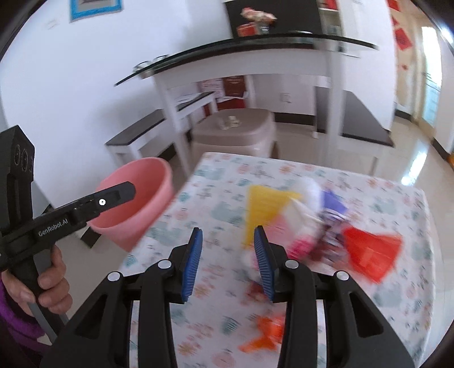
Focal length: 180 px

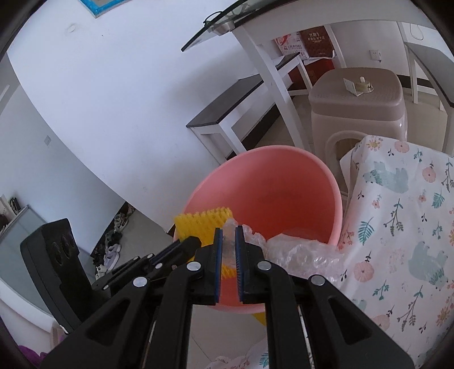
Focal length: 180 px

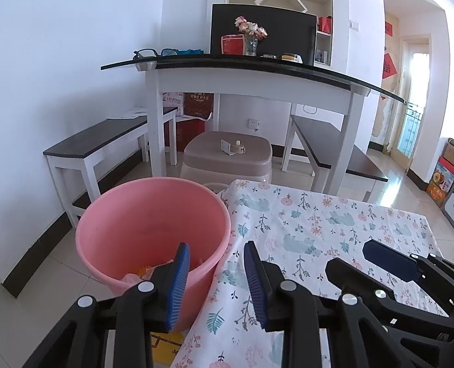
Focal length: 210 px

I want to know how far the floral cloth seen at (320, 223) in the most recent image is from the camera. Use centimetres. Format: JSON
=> {"estimate_cm": 34.2}
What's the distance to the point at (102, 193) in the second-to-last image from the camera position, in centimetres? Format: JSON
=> {"estimate_cm": 166.7}
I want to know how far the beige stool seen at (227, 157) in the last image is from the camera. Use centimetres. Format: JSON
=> {"estimate_cm": 58.6}
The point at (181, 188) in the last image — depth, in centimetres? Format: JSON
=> {"estimate_cm": 35.5}
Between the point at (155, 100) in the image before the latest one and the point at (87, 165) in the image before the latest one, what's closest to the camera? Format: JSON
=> {"estimate": "point at (87, 165) in the image before the latest one"}
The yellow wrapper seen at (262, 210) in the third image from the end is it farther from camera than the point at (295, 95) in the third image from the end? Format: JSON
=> {"estimate": false}
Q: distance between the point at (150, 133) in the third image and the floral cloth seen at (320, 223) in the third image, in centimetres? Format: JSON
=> {"estimate_cm": 54.4}
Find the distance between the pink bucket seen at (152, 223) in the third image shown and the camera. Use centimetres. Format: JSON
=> {"estimate_cm": 38.6}
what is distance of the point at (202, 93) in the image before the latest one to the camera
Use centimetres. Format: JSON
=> {"estimate_cm": 91.0}
